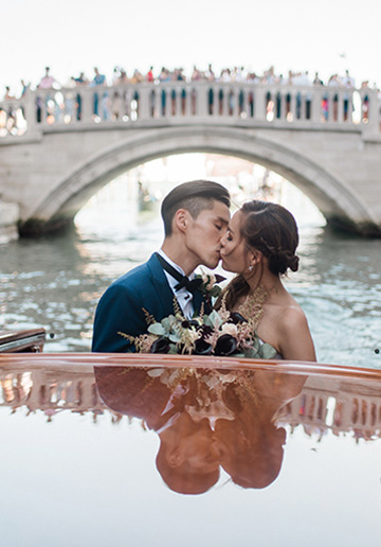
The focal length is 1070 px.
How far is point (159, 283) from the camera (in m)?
3.387
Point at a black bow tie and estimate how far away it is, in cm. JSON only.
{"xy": [180, 277], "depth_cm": 343.8}
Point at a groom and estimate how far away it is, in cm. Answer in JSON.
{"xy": [166, 267], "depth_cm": 343.3}
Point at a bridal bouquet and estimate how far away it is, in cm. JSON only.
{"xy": [203, 335], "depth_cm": 303.1}
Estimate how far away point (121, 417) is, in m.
2.481
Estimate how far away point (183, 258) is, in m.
3.461
